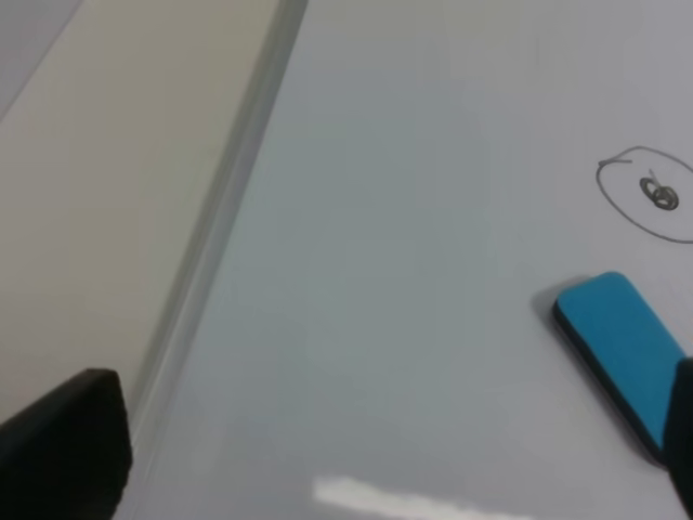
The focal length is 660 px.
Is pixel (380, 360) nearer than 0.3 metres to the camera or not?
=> no
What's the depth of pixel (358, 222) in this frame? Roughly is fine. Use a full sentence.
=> Looking through the camera, pixel (358, 222) is about 0.41 metres away.
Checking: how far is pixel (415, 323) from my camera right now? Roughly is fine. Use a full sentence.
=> Pixel (415, 323) has a depth from the camera of 0.38 metres.
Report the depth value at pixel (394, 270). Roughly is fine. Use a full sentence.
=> The camera is separated from pixel (394, 270) by 0.39 metres.
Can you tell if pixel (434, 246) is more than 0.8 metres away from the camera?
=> no
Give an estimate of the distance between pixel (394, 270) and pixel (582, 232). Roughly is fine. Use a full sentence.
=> The 3D distance between pixel (394, 270) and pixel (582, 232) comes to 0.13 metres.
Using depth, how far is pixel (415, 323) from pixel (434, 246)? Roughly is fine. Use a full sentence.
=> The real-world distance between pixel (415, 323) and pixel (434, 246) is approximately 0.05 metres.
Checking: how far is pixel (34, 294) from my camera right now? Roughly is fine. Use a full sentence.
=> The camera is separated from pixel (34, 294) by 0.37 metres.
